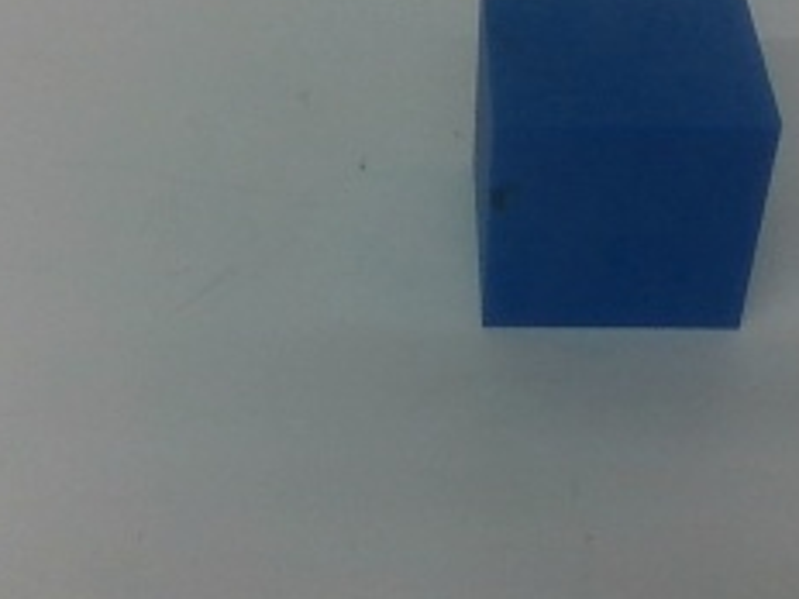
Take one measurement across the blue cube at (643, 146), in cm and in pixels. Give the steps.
Real size ≈ 4.9 cm
Endpoints: (476, 146), (776, 146)
Apparent size = 776 - 476 = 300 px
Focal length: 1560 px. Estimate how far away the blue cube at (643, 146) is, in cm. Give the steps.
Depth = focal length × real size / apparent size = 1560 × 4.9 / 300 = 25.5 cm
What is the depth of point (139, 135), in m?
0.335
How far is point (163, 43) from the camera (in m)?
0.361
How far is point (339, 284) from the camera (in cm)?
30.1
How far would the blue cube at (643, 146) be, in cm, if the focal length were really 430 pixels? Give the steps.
Depth = focal length × real size / apparent size = 430 × 4.9 / 300 = 7.0 cm
